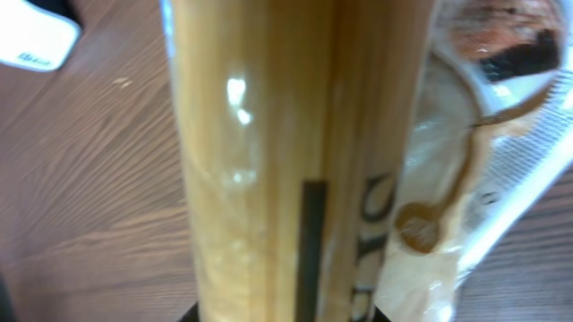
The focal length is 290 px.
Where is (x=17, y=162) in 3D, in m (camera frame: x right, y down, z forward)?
(-0.438, 0.004, 0.473)

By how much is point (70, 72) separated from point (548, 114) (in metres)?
0.458

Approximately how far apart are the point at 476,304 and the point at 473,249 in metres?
0.068

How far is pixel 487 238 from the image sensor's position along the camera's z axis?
135 millimetres

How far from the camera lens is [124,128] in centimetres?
32.4

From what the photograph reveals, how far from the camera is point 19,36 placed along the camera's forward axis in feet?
1.016

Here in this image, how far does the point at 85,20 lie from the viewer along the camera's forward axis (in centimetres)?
33.1

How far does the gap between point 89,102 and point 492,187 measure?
407mm

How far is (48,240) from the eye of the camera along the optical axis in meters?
0.458

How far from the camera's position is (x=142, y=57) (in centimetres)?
29.3

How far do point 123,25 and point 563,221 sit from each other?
1.280 ft

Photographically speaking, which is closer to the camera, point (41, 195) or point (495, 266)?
point (495, 266)

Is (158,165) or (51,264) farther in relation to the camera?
(51,264)

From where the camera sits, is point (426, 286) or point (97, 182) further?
point (97, 182)

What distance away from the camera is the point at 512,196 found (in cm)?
12.7

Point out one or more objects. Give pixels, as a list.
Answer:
- clear wrapper (474, 180)

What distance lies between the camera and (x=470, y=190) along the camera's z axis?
136 mm

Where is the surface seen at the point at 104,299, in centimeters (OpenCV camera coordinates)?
(-24.9, 19.4, 39.9)
